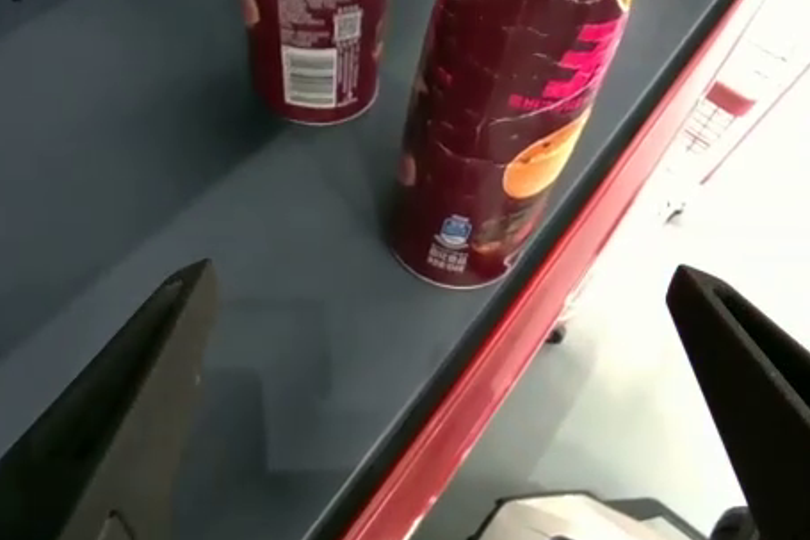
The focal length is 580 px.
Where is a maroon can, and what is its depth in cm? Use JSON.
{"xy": [524, 32], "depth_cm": 15.6}
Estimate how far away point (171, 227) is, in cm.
26.1
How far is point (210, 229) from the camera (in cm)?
26.3
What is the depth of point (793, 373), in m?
0.097
